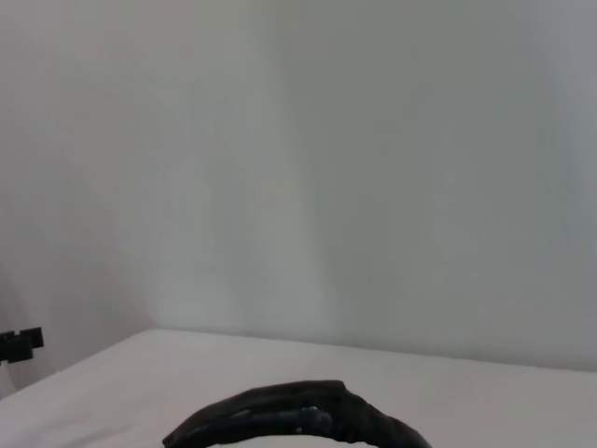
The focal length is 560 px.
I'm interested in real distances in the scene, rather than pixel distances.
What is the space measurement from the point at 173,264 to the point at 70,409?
23.2 centimetres

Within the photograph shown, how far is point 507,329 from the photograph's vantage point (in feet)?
1.617

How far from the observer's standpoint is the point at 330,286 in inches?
24.49

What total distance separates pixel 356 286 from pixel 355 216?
0.261ft

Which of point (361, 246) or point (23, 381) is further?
point (23, 381)

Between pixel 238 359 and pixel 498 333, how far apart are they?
1.028 feet

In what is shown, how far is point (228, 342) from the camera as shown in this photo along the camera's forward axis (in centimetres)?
75.0

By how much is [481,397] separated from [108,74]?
0.605 metres

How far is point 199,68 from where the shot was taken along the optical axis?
0.639m

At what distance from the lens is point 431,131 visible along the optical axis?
47.9 centimetres

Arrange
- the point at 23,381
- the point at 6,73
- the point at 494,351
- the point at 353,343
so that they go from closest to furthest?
1. the point at 494,351
2. the point at 353,343
3. the point at 6,73
4. the point at 23,381

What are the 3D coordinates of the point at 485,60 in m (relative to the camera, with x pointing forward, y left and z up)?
(0.430, -0.136, 0.125)

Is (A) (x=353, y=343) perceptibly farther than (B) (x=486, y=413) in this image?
Yes

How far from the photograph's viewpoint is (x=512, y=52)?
41.5 cm

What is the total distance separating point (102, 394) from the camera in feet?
2.305

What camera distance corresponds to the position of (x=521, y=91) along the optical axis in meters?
0.419

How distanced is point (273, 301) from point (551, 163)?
38.2cm

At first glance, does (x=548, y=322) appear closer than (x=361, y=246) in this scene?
Yes

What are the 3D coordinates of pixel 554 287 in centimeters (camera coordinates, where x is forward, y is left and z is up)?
(44.9, -19.7, -4.8)

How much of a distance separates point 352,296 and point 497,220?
194 millimetres

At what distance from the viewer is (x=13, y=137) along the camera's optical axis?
3.323 feet

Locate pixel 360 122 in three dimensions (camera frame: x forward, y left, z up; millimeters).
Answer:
(524, -52, 95)

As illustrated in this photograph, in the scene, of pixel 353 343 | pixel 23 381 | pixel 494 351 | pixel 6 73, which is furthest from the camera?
pixel 23 381
